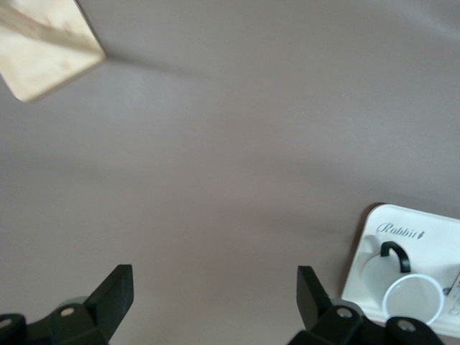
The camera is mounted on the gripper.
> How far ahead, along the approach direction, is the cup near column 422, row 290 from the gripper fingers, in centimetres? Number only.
27.6
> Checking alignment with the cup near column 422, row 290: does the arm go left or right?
right
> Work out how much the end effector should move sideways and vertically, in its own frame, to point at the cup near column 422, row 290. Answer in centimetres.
32.0 right / 15.1 down
